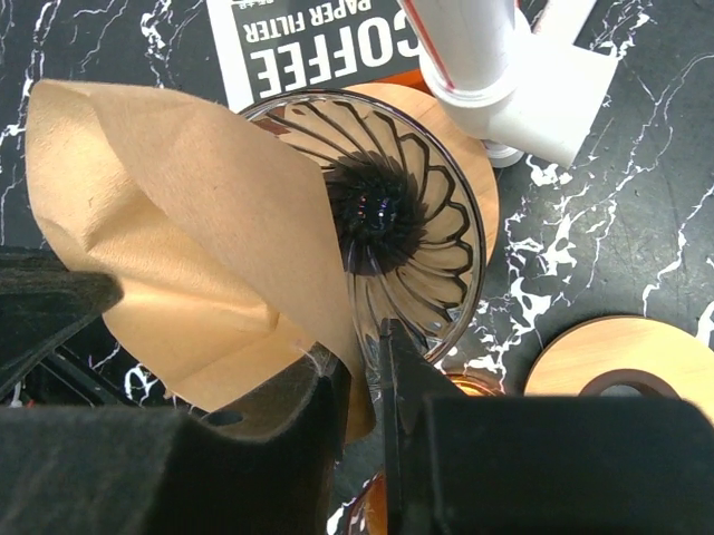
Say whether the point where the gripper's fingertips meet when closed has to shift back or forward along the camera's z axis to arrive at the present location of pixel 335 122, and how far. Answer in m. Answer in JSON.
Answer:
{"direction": "forward", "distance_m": 0.019}

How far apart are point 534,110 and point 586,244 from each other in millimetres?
171

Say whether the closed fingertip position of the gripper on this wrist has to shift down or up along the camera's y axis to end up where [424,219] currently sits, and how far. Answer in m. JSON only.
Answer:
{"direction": "up", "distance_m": 0.038}

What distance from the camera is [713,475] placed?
0.029 meters

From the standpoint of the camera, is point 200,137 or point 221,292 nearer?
point 200,137

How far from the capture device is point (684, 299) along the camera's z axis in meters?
0.278

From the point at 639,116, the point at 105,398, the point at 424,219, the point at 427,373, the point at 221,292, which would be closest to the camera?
the point at 427,373

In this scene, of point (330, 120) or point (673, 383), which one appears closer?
point (330, 120)

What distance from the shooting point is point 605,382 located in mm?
272

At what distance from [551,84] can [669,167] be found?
0.181 m

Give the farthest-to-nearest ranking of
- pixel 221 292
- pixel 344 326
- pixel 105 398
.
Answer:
pixel 105 398 > pixel 221 292 > pixel 344 326

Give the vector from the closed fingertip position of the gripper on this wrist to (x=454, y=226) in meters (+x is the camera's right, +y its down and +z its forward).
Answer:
(0.031, -0.033, 0.015)

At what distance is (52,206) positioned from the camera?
0.138 meters

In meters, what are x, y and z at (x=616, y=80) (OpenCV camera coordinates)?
(0.158, -0.114, 0.284)

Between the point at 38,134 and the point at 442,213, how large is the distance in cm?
12.0

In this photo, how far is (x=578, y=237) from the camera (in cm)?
29.6

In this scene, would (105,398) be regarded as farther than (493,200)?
Yes

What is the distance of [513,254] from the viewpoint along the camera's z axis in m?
0.309

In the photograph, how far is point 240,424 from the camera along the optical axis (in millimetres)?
71

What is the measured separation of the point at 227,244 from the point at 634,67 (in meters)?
0.286

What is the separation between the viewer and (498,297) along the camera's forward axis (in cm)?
31.4

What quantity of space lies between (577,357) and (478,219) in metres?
0.172

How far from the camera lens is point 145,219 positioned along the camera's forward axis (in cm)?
14.3

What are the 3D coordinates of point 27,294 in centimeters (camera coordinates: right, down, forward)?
(-9.3, 0.8, 14.2)

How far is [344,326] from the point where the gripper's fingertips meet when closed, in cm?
2.9

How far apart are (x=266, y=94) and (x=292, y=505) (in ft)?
0.928

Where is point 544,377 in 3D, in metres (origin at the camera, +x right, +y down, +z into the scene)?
(0.113, 0.066, 0.282)
